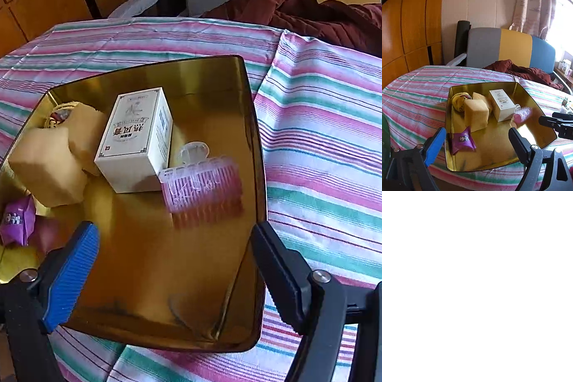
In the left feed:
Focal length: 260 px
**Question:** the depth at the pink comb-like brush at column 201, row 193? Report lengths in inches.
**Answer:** 7.8 inches

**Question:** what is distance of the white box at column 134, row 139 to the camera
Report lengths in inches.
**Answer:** 8.6 inches

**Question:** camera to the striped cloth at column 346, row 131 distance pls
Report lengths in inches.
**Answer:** 9.2 inches

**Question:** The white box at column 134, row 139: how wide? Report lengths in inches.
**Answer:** 2.7 inches

